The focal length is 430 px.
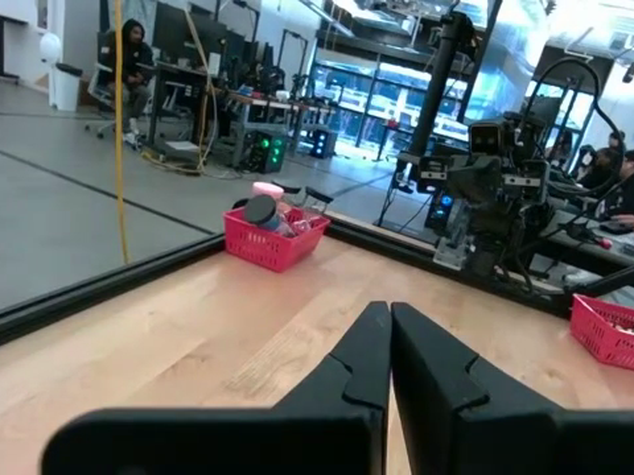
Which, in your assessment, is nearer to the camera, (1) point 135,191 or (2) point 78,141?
(1) point 135,191

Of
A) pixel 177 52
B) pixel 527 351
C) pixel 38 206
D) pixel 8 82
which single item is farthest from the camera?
pixel 8 82

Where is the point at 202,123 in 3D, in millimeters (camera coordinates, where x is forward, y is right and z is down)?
(4307, -1113, -1122)

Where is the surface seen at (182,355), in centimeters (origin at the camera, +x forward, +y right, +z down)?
(38.1, -11.6, 10.3)

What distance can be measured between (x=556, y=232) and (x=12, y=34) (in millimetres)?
5719

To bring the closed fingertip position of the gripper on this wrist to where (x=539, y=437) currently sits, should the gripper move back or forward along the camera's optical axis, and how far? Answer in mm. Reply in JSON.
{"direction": "back", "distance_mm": 71}

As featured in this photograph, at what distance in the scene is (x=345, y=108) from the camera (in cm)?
466.6

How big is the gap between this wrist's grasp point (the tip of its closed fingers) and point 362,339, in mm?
28

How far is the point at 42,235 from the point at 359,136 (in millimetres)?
3160

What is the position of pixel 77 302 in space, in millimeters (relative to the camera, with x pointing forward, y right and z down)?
(407, -219, 60)

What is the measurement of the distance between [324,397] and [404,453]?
1.014 ft

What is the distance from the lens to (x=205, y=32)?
4128 millimetres

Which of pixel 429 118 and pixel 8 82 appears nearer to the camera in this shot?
pixel 429 118

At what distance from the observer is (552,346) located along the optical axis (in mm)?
565

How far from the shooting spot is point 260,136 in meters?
4.455

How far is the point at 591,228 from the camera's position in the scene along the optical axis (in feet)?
3.533

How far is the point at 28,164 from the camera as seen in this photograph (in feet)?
11.096

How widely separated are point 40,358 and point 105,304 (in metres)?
0.093

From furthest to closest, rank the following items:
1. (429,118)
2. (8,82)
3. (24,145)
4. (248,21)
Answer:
(8,82), (248,21), (24,145), (429,118)

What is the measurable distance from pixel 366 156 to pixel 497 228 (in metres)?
4.126

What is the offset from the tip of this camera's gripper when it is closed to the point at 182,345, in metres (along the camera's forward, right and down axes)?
(0.287, -0.139, 0.077)

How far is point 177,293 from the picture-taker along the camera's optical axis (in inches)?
18.89

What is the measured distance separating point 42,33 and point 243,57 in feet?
7.082

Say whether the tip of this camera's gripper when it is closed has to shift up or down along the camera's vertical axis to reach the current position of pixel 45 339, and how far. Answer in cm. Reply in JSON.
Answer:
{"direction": "down", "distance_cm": 6.3}

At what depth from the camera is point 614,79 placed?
393.8cm

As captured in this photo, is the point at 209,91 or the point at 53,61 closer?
the point at 209,91

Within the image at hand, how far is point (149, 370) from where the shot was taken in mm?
356
